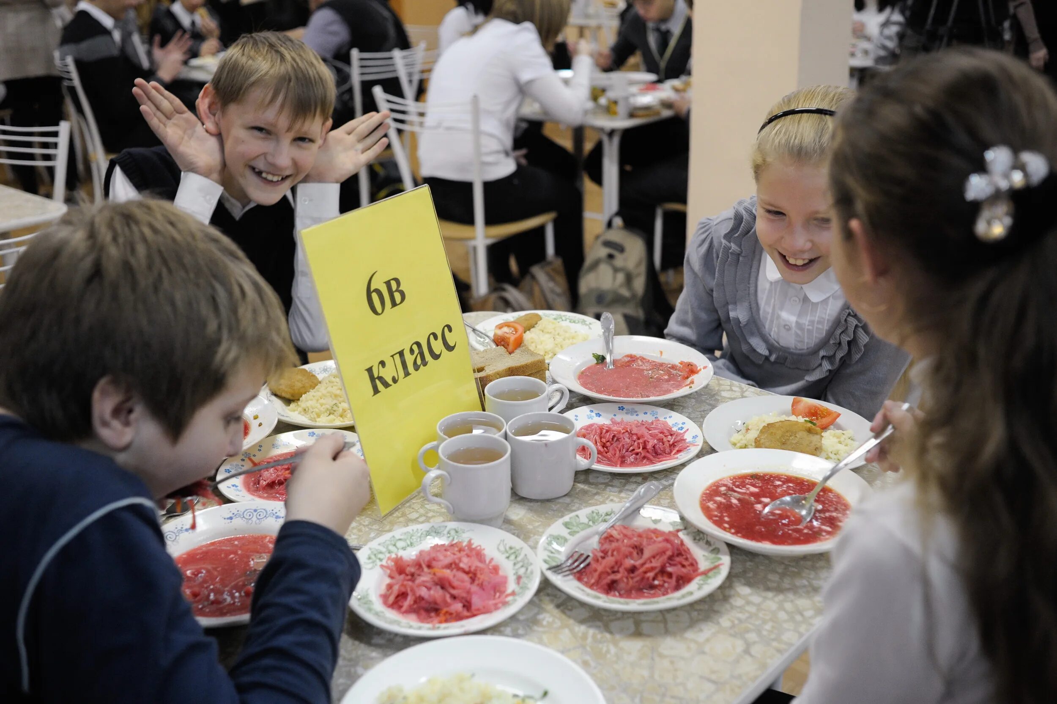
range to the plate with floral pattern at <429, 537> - 1.42 meters.
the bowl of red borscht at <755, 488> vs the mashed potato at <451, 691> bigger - The bowl of red borscht.
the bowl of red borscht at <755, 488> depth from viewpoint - 1.52 meters.
